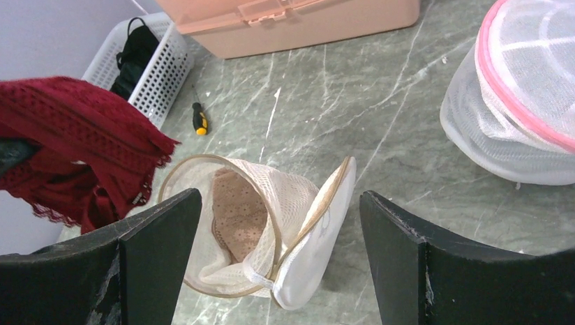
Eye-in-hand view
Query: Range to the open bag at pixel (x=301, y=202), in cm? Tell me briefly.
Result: Roughly 29.0 cm.
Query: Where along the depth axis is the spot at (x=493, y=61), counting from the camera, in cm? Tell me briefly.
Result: That's 22.8 cm.
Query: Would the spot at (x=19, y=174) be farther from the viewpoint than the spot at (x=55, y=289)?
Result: yes
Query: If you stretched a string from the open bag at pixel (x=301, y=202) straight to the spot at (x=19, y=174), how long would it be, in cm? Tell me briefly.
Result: Approximately 21.7 cm.
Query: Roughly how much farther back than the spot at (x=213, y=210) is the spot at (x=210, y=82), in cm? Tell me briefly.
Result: I'd say 24.5 cm.
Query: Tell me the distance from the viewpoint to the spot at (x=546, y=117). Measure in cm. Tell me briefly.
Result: Estimated at 21.0 cm.
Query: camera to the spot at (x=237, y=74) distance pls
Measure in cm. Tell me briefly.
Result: Estimated at 60.3 cm.
